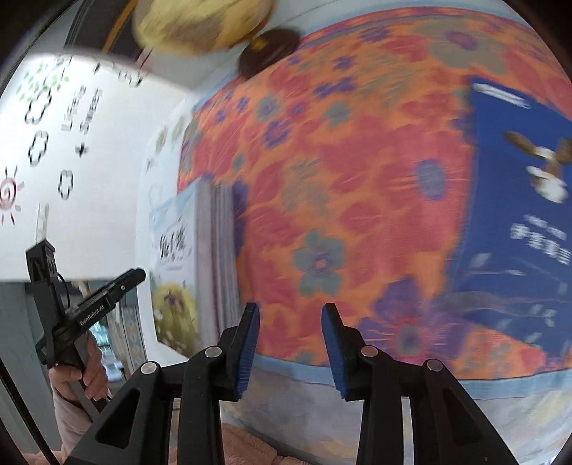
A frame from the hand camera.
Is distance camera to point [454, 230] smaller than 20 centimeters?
Yes

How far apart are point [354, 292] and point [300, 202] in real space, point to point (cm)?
I get 10.1 centimeters.

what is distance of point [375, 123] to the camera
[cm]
Somewhere near 16.9 centimeters.

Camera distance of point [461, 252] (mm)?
It's 131 millimeters away.

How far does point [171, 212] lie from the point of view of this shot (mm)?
It's roughly 264 millimeters from the lens.

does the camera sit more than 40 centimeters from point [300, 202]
No

